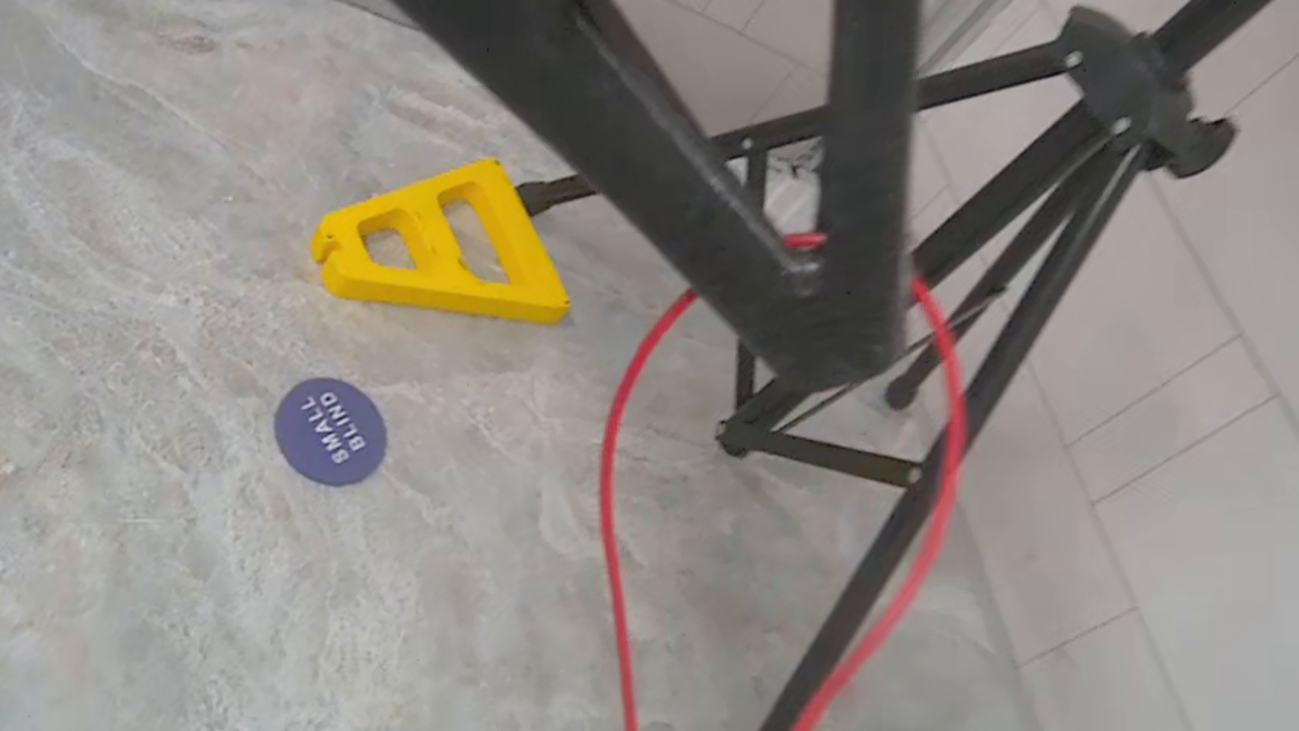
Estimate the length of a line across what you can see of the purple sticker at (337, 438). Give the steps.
Actual size ≈ 5.0 cm
Opposite edges: (290, 391), (371, 472)
Size in pixels = √((371 − 290)² + (472 − 391)²) = 115 px
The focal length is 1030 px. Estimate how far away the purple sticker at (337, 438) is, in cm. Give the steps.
Distance from the camera = focal length × actual size / size in pixels = 1030 × 5.0 / 115 = 44.8 cm
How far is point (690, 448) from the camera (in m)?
0.583
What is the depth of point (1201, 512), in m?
0.572
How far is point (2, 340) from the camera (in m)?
0.406
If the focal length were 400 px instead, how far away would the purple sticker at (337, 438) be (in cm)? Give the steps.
Distance from the camera = focal length × actual size / size in pixels = 400 × 5.0 / 115 = 17.4 cm
